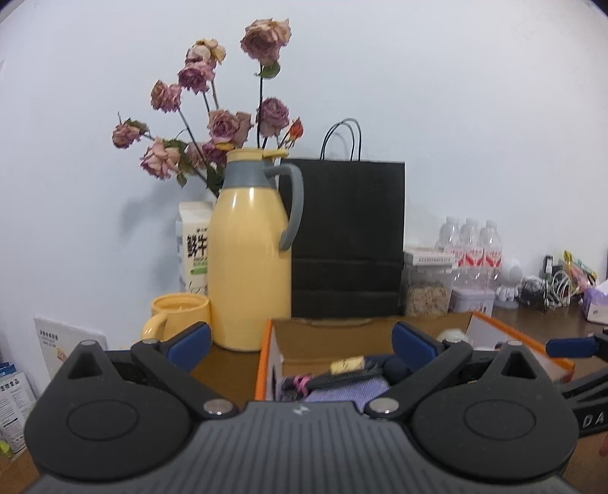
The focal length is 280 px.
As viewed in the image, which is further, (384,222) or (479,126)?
(479,126)

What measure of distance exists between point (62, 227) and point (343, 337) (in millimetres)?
907

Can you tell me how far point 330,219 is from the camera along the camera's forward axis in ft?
1.823

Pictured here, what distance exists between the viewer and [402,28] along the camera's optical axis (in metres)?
0.579

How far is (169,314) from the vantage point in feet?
1.214

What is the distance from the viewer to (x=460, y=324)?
0.398 m

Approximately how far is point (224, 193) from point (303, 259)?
0.699 ft

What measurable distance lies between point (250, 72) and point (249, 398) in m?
0.708

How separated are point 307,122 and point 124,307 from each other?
71.0cm

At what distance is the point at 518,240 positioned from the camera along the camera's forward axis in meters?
0.655

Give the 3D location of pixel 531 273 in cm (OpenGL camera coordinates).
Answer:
(71.2, -5.9, -66.6)

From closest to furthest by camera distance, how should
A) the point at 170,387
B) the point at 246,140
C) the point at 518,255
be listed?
the point at 170,387
the point at 246,140
the point at 518,255

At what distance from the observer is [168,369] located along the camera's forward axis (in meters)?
0.074

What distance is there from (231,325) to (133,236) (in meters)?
0.461

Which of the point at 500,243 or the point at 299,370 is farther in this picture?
the point at 500,243

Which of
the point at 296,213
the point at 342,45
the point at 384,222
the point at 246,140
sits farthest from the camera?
the point at 342,45

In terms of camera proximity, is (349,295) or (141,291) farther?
(141,291)

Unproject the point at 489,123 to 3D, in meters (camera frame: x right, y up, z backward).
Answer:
(0.533, 0.371, -0.613)

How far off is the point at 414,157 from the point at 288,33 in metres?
0.426

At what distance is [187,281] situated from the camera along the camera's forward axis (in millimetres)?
494

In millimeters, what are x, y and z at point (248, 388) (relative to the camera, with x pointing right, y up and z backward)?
(-67, -168, -322)

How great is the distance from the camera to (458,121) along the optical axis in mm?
617

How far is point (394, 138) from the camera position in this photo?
2.069ft
